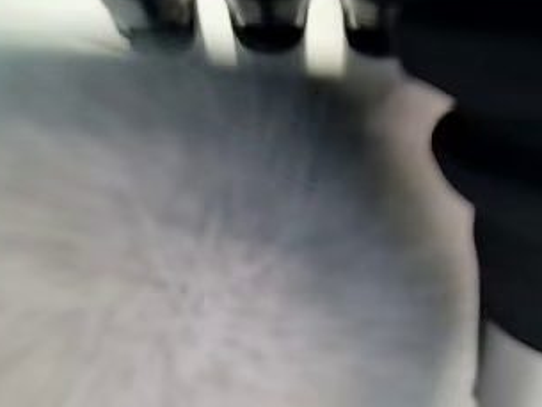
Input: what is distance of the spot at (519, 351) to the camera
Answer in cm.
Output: about 6.7cm
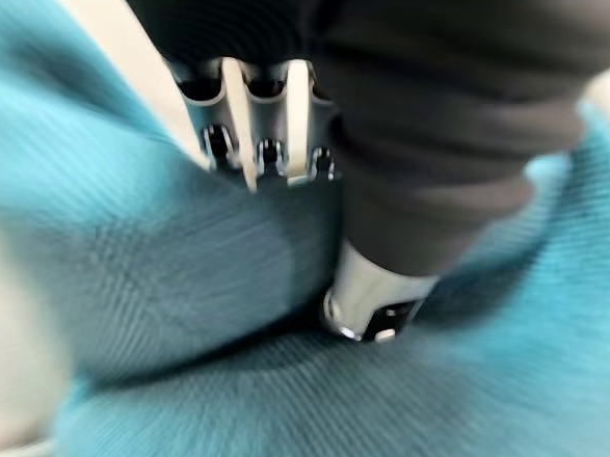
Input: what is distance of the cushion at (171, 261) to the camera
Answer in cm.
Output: about 8.6cm
